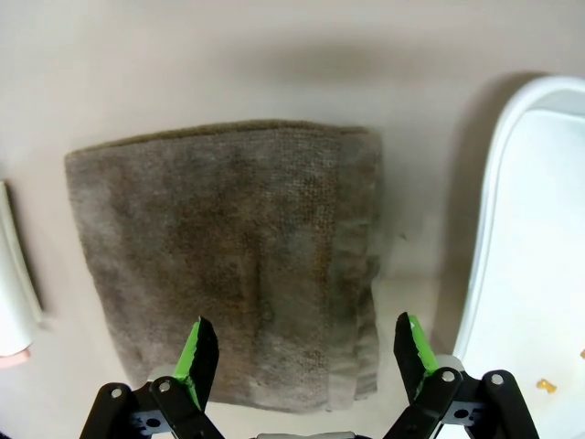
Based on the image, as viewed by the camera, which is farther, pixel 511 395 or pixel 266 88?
pixel 266 88

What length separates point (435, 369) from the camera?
0.091m

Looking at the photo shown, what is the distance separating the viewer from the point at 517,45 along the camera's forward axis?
0.393 ft

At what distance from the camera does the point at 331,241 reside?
0.497 ft

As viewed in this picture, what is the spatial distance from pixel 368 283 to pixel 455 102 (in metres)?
0.099

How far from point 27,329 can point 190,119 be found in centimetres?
18.8

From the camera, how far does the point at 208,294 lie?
6.69 inches

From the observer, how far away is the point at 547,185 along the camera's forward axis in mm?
139

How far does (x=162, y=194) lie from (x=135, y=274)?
2.06 inches

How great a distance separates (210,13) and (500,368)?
0.883 feet

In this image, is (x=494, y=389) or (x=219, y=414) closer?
(x=494, y=389)

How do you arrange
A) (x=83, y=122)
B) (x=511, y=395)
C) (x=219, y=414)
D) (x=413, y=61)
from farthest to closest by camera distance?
(x=219, y=414), (x=83, y=122), (x=413, y=61), (x=511, y=395)

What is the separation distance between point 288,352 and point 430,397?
0.339 ft

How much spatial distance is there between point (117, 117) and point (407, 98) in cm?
14.4

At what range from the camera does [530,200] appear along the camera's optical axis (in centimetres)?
14.3

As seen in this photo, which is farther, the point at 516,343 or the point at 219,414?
the point at 219,414

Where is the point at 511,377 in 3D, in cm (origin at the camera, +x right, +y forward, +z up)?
(6.8, 8.1, -4.7)

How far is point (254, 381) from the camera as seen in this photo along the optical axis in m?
0.185

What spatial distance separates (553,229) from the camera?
0.147 meters

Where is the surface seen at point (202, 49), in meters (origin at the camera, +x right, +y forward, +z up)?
(-0.042, 0.138, 0.083)

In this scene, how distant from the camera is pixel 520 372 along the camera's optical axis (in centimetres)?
18.1

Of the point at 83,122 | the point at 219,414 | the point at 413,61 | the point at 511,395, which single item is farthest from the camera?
the point at 219,414

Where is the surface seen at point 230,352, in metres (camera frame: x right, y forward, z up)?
(-0.035, 0.181, -0.072)
